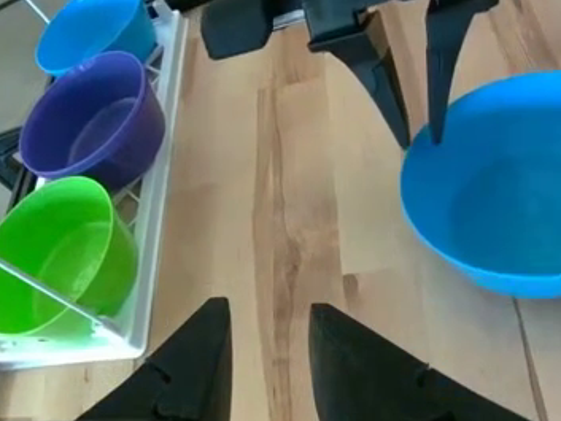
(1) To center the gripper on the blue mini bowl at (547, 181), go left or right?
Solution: Right.
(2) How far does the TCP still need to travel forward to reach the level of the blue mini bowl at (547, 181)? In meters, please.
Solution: 0.171 meters.
